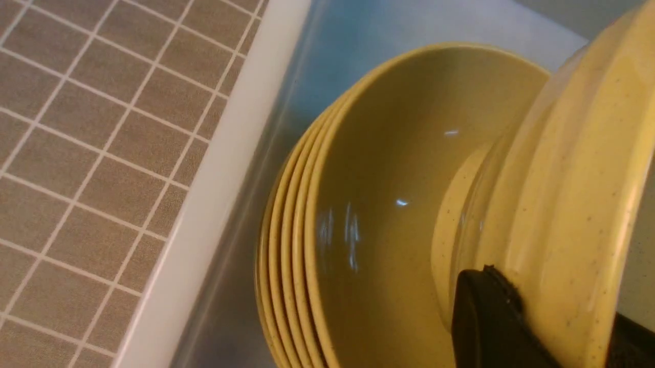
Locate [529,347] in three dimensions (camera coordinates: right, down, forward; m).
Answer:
(0.037, 0.029, 0.085)

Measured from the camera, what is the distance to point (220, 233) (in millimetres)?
200

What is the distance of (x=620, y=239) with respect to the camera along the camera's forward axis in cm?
8.5

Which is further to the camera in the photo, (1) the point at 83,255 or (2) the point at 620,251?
(1) the point at 83,255

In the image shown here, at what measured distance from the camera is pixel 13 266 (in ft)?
1.020

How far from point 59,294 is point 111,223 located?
58 mm

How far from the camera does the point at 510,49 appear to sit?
1.585 ft

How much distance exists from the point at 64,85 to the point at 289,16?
218 millimetres

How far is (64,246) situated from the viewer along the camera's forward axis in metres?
0.326

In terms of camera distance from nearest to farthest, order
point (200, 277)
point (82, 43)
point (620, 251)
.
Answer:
1. point (620, 251)
2. point (200, 277)
3. point (82, 43)

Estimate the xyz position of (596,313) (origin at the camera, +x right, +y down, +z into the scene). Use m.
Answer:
(0.048, 0.022, 0.084)

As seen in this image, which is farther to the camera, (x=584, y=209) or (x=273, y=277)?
(x=273, y=277)

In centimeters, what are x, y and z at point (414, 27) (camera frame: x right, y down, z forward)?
(8.2, -15.8, 45.2)

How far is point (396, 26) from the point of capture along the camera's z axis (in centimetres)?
44.7

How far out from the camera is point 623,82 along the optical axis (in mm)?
96

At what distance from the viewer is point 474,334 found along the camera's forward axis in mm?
106

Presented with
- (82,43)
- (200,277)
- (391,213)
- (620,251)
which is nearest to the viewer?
(620,251)

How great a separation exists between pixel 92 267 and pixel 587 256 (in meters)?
0.326

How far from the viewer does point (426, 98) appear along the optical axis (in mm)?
249

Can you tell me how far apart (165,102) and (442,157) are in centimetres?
23.0

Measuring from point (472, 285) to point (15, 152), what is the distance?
0.341 metres

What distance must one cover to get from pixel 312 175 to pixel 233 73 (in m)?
0.237

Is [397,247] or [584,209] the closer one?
[584,209]
